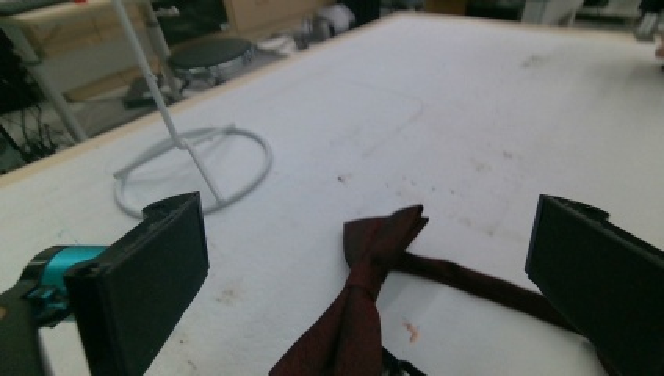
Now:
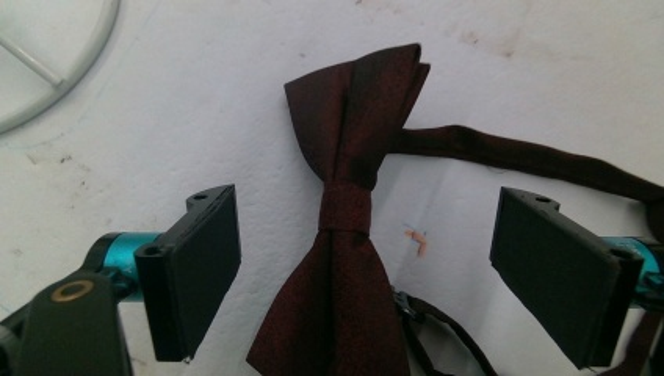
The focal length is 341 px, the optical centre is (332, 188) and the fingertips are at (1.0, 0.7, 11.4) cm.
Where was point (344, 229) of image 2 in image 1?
[359, 286]
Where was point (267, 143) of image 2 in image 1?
[324, 253]
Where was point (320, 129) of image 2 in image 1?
[358, 241]
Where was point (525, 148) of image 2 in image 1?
[495, 282]
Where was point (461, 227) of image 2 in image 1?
[445, 329]
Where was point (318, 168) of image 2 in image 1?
[351, 259]
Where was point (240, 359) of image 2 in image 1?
out of view
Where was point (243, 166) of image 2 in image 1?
[305, 263]
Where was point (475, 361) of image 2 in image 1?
out of view
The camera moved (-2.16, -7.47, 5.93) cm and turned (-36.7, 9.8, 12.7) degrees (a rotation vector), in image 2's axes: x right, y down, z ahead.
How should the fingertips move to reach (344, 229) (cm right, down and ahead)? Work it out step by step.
Same point in image 1: (359, 286)
Lens distortion: small
Corrected for the turn = (359, 286) rotated by (36.7, -9.8, -12.7) degrees = (295, 59)
Disparity in y = 59 - 229 = -170 px
Pixels from centre = 59 - 188 = -129 px
Depth = (focal length * move down - pixels from centre * move ahead) / disparity = (341 * (-7.47) - (-129) * 5.93) / (-170) = (-2547.27 - (-764.97)) / (-170) = -1782.3 / (-170) = 10.5 cm
Right of the camera = (x - centre x) * depth / focal length = (344 - 332) * 10.5 / 341 = 0.4 cm
Down from the camera = (y - centre y) * depth / focal length = (229 - 188) * 10.5 / 341 = 1.3 cm
Offset = (right, down, depth) - fingertips = (0.4, 1.3, 10.5) - (1.0, 0.7, 11.4) = (-0.6, 0.6, -0.9) cm
Between the fingers? yes
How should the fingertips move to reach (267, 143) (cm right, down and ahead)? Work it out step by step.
Same point in image 1: (324, 253)
Lens distortion: small
Corrected for the turn = (324, 253) rotated by (36.7, -9.8, -12.7) degrees = (249, 31)
Disparity in y = 31 - 143 = -112 px
Pixels from centre = 31 - 188 = -157 px
Depth = (focal length * move down - pixels from centre * move ahead) / disparity = (341 * (-7.47) - (-157) * 5.93) / (-112) = (-2547.27 - (-931.01)) / (-112) = -1616.26 / (-112) = 14.4 cm
Right of the camera = (x - centre x) * depth / focal length = (267 - 332) * 14.4 / 341 = -2.7 cm
Down from the camera = (y - centre y) * depth / focal length = (143 - 188) * 14.4 / 341 = -1.9 cm
Offset = (right, down, depth) - fingertips = (-2.7, -1.9, 14.4) - (1.0, 0.7, 11.4) = (-3.7, -2.6, 3.0) cm
Between the fingers? no
